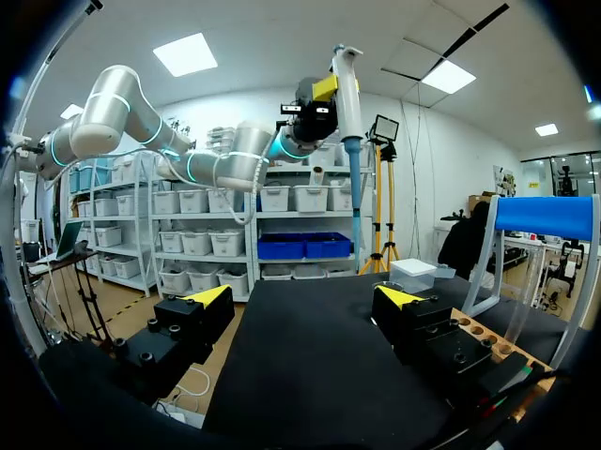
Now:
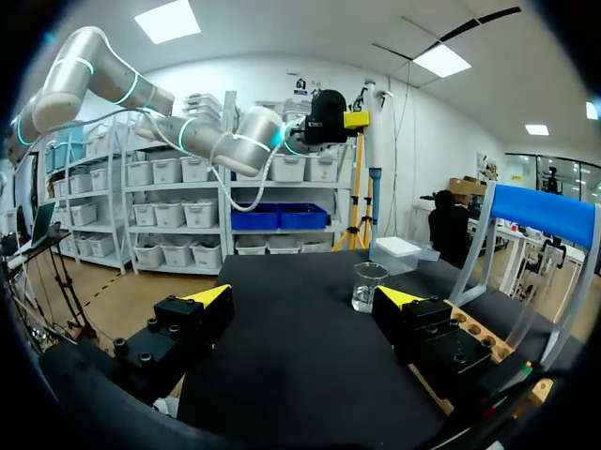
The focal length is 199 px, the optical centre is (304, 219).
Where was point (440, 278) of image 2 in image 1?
[456, 294]
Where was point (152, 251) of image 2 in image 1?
[178, 277]
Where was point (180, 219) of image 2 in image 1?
[207, 248]
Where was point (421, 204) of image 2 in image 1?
[442, 226]
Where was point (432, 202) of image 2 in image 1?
[453, 222]
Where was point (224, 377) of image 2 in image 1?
[254, 377]
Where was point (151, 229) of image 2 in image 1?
[177, 255]
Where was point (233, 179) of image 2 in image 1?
[258, 210]
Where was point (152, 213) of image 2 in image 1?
[179, 241]
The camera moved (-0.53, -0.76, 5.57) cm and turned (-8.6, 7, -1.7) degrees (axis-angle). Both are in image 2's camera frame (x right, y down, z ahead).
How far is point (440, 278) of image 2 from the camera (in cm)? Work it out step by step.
Same point in image 1: (456, 294)
Lens distortion: too large to triangulate
Depth by eye ~ 42.8 cm
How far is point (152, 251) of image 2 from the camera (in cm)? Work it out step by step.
Same point in image 1: (178, 277)
Lens distortion: too large to triangulate
Depth by eye ~ 152.6 cm
